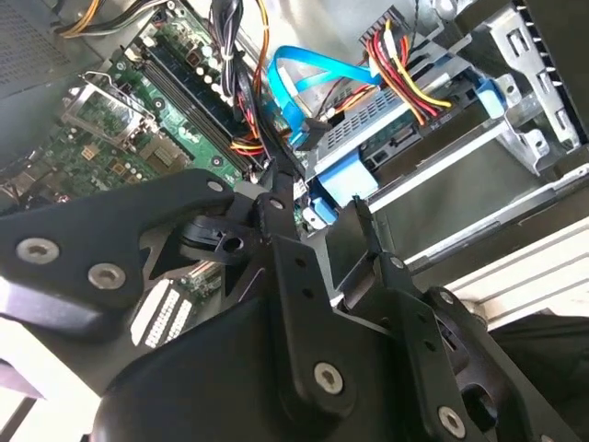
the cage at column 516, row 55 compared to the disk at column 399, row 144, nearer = cage
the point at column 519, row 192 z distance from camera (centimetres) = 22.8
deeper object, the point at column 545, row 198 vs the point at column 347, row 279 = point at column 545, row 198
